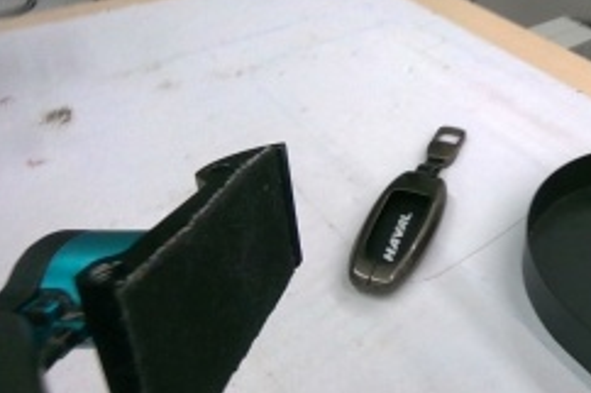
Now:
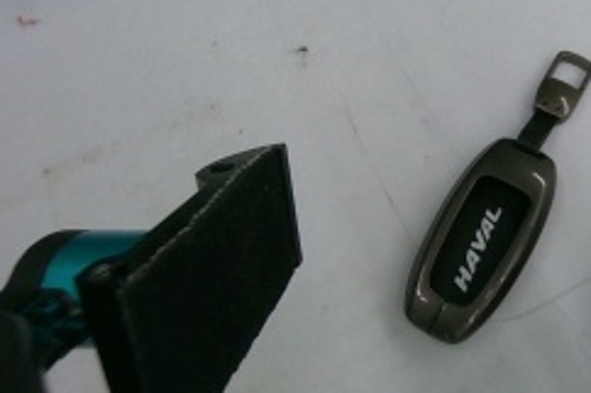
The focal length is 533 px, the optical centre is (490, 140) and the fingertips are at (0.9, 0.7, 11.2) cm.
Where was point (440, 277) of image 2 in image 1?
[372, 252]
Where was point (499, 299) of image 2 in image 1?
[415, 259]
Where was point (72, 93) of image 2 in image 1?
[75, 200]
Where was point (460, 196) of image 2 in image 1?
[380, 205]
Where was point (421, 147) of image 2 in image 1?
[349, 193]
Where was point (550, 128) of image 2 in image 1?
[439, 167]
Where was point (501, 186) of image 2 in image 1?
[408, 196]
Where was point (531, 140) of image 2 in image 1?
[426, 171]
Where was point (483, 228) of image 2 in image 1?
[399, 224]
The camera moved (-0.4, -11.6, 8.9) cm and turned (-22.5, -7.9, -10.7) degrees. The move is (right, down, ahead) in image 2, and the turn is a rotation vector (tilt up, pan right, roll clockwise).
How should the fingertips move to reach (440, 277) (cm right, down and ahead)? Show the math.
Match in image 1: (372, 252)
Lens distortion: small
With the camera's turn undone = (372, 252) rotated by (22.5, 7.9, 10.7) degrees = (449, 24)
Shift in y = 24 - 277 = -253 px
Pixels from centre = 24 - 140 = -116 px
Depth = (focal length × move down - pixels from centre × move ahead) / shift = (533 × (-11.6) - (-116) × 8.9) / (-253) = (-6182.8 - (-1032.4)) / (-253) = -5150.4 / (-253) = 20.4 cm
Right of the camera = (x - centre x) × depth / focal length = (440 - 490) × 20.4 / 533 = -1.9 cm
Down from the camera = (y - centre y) × depth / focal length = (277 - 140) × 20.4 / 533 = 5.2 cm
From the fingertips = (right, down, depth) - fingertips = (-1.9, 5.2, 20.4) - (0.9, 0.7, 11.2) = (-2.8, 4.5, 9.2) cm
If I closed now, would that point be between the fingertips? no
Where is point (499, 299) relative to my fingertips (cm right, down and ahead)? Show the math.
Match in image 1: (415, 259)
Lens distortion: small
With the camera's turn undone = (415, 259) rotated by (22.5, 7.9, 10.7) degrees = (489, 39)
Shift in y = 39 - 299 = -260 px
Pixels from centre = 39 - 140 = -101 px
Depth = (focal length × move down - pixels from centre × move ahead) / shift = (533 × (-11.6) - (-101) × 8.9) / (-260) = (-6182.8 - (-898.9)) / (-260) = -5283.9 / (-260) = 20.3 cm
Right of the camera = (x - centre x) × depth / focal length = (499 - 490) × 20.3 / 533 = 0.3 cm
Down from the camera = (y - centre y) × depth / focal length = (299 - 140) × 20.3 / 533 = 6.1 cm
From the fingertips = (right, down, depth) - fingertips = (0.3, 6.1, 20.3) - (0.9, 0.7, 11.2) = (-0.6, 5.4, 9.1) cm
If I closed now, would that point be between the fingertips? no
